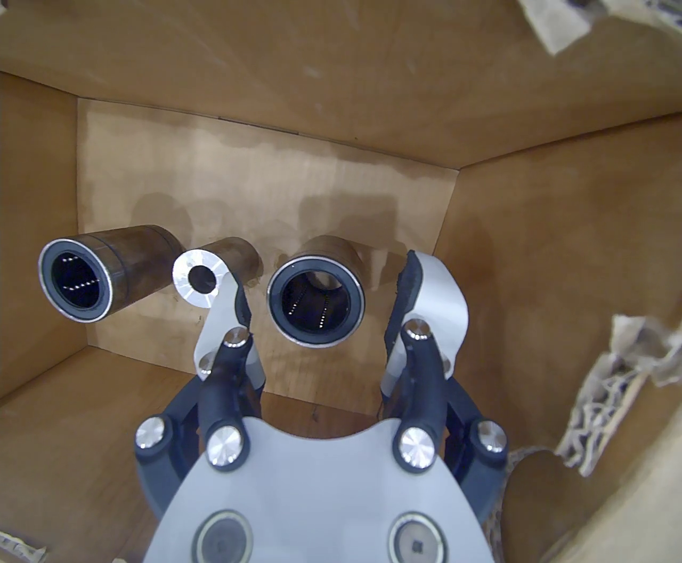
Estimate the camera's range to pixel (465, 256). (in mm)
Answer: Close to 141 mm.
Find out if pixel (498, 288) is farther than 240 mm from the camera
Answer: No.
Could you tell me how far apart pixel (263, 126) and pixel (550, 278) really are in mm?
Answer: The distance is about 180 mm.
